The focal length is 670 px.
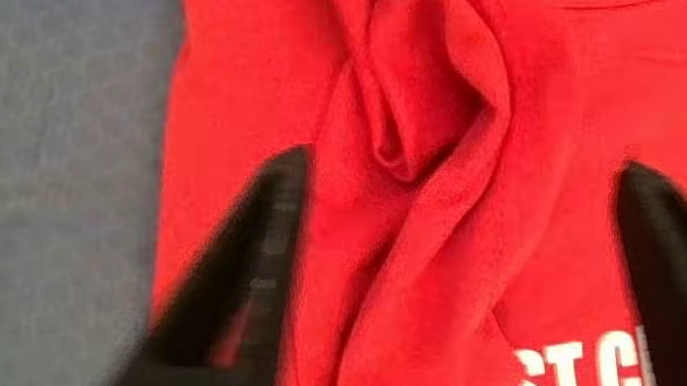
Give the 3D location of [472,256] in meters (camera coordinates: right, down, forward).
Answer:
(0.033, 0.016, 0.171)

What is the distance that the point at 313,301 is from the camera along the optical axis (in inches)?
7.52

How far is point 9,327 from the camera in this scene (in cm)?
19.2

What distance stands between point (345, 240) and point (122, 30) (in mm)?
85

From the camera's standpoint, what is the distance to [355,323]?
182 millimetres

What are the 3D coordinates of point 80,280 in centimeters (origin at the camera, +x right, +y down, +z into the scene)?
(-7.2, 2.4, 19.4)

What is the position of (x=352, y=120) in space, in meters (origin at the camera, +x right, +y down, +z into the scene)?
(0.003, -0.020, 0.188)

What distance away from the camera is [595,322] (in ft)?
0.69

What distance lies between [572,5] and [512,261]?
3.27 inches

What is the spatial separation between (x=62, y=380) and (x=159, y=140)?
72 millimetres

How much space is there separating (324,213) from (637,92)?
106mm

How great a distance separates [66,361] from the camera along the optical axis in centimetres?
19.4

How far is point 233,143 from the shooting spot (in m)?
0.19

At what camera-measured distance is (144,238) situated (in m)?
0.20

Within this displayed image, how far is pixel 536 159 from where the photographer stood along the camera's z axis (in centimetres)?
16.7

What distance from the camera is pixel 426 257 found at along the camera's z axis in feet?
0.56

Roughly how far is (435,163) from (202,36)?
2.85 inches

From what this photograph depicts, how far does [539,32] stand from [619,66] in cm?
5.6
